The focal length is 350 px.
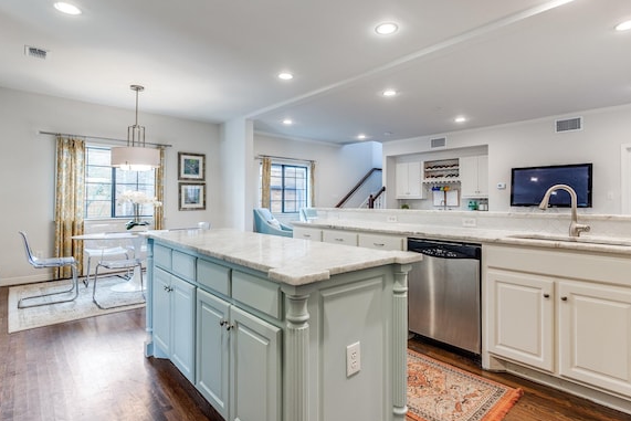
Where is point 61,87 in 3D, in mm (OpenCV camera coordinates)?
(-3351, -1617, 4574)

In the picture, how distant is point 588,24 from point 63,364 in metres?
4.86

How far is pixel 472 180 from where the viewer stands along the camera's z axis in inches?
290

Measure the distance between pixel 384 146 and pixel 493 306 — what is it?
22.1 ft

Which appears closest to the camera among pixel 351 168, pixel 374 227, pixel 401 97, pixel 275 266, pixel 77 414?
pixel 275 266

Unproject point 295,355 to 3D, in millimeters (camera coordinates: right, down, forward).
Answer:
(-73, 526, 1275)

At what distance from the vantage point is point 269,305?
1383 mm

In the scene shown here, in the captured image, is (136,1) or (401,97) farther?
(401,97)

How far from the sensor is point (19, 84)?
4.47 m

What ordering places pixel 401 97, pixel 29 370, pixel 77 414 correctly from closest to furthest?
1. pixel 77 414
2. pixel 29 370
3. pixel 401 97

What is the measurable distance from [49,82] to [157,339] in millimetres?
3853

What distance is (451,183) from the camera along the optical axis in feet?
26.0

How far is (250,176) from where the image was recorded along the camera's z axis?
20.1ft

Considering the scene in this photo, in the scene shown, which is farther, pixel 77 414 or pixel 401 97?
pixel 401 97

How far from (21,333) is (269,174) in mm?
5029

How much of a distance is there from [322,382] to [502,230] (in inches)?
89.7

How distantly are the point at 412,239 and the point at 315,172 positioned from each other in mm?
5789

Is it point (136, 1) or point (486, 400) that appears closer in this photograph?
point (486, 400)

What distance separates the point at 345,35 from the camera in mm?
3113

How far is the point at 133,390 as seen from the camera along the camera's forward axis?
2.18 metres

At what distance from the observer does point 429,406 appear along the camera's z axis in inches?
80.0

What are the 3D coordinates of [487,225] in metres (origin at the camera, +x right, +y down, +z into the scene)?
(1.52, 0.14, 3.11)

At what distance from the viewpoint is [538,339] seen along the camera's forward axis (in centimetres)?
221
